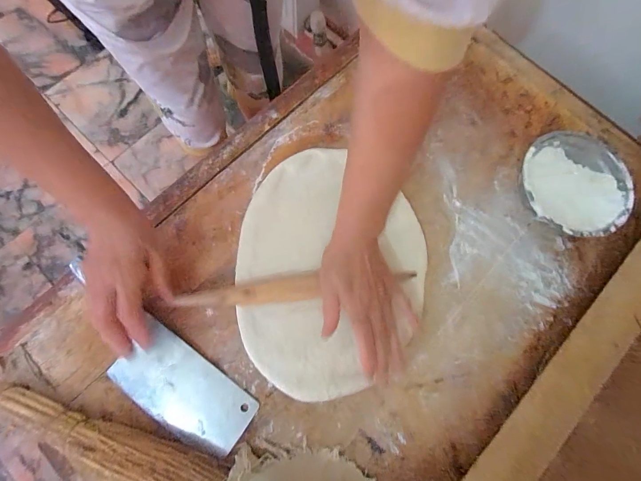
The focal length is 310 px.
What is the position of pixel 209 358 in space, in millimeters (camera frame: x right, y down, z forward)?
(-141, 150, 394)

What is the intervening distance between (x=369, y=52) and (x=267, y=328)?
1.044 ft

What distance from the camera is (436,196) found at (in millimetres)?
450

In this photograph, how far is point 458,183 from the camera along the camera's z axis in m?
0.462

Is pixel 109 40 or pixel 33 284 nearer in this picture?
pixel 109 40

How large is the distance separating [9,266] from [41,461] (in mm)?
610

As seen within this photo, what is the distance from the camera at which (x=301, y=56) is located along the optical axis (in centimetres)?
122.6

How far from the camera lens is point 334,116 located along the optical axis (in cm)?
48.0

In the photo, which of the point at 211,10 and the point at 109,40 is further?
the point at 211,10

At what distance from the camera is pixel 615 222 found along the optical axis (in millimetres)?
402

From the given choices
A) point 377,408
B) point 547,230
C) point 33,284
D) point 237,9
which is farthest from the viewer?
point 33,284

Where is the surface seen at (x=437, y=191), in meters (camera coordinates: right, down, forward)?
(0.170, -0.072, 0.453)

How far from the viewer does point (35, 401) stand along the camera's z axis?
36.1 cm

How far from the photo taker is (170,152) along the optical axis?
1.140 metres

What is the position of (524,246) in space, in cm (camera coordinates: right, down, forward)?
(28.8, 0.8, 43.7)

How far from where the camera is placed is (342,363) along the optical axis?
37.7cm

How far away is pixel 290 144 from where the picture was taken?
0.468 metres

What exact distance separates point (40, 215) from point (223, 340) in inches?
43.18

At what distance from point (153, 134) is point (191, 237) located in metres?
0.935

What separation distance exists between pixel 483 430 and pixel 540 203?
0.294 metres

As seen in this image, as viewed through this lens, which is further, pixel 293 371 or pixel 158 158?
pixel 158 158

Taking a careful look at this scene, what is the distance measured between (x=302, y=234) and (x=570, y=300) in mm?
373

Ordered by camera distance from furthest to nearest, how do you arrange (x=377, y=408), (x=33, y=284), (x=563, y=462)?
(x=33, y=284) → (x=377, y=408) → (x=563, y=462)
